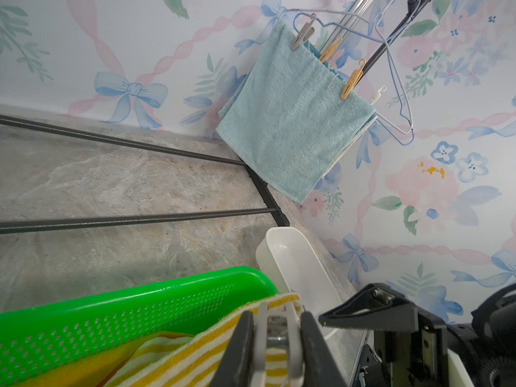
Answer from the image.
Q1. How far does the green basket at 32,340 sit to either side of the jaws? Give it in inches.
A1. left 8.1in

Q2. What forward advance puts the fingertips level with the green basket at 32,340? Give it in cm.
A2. 4.6cm

